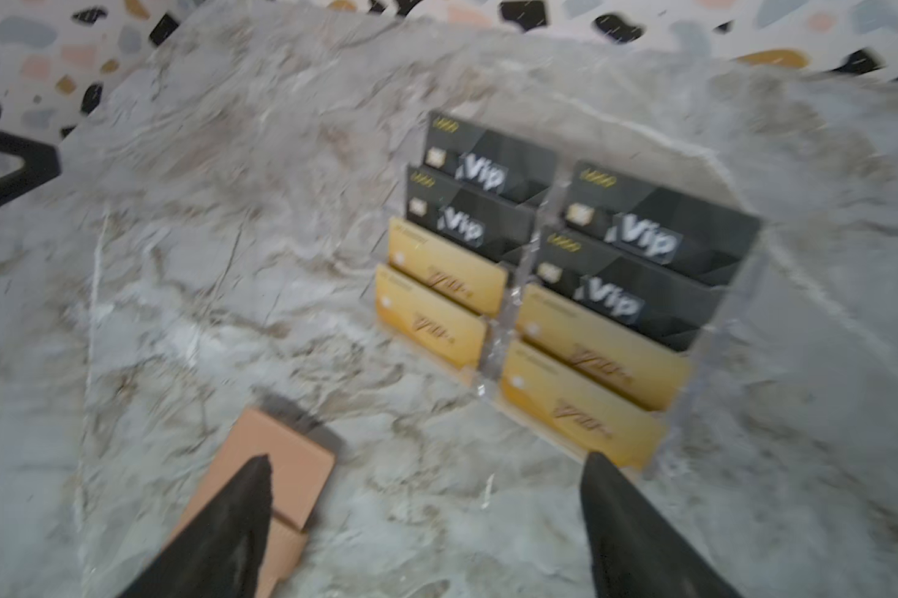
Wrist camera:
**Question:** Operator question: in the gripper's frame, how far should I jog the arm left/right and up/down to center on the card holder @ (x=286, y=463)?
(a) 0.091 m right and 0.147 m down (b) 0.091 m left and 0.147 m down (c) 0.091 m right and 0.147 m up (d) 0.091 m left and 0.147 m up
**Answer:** (b)

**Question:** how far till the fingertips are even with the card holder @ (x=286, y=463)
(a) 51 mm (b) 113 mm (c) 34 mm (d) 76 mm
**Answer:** (b)

